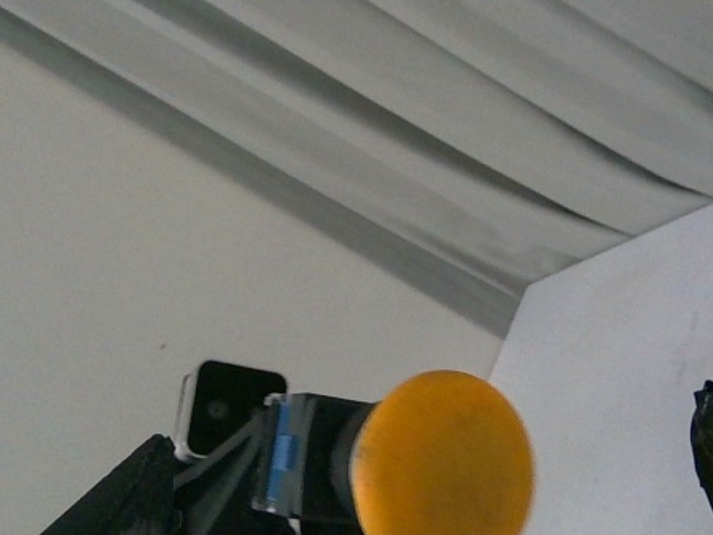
Prompt: What distance is the round cap at (445, 477) from the camera at?
Response: 114mm

Prompt: What is the depth value of the spot at (301, 261)?
Response: 905mm

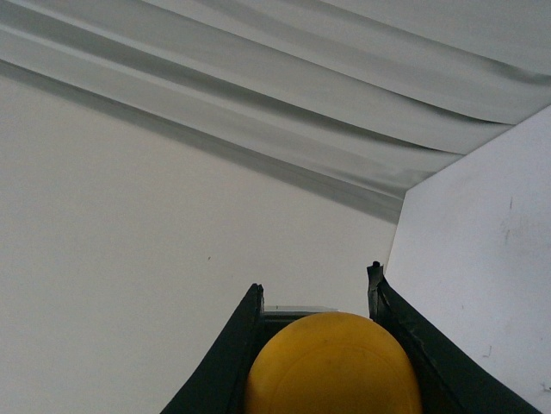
Prompt: What distance is the yellow cap at (335, 366) from the camera at?
Response: 66mm

Prompt: What is the depth value of the spot at (473, 64)?
Response: 426mm

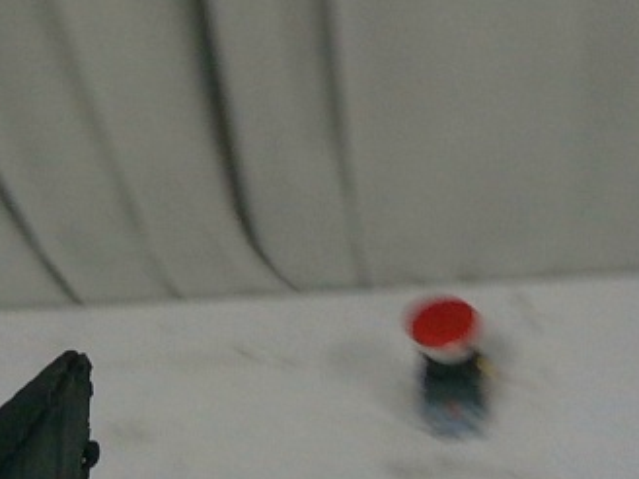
Prompt: What distance is the red button at (443, 322) from the camera at?
Response: 420mm

Prompt: What is the depth value of the spot at (78, 148)?
Response: 497mm

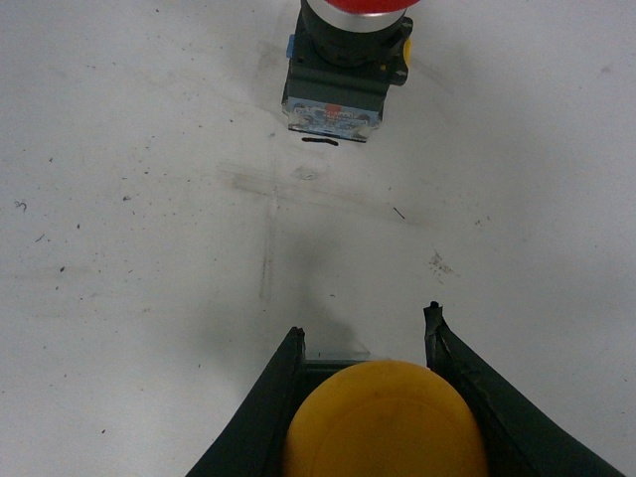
Prompt: What distance is the spot at (87, 180) from the camera at?
Response: 148mm

Prompt: What is the depth value of the yellow button at (383, 423)?
Response: 67mm

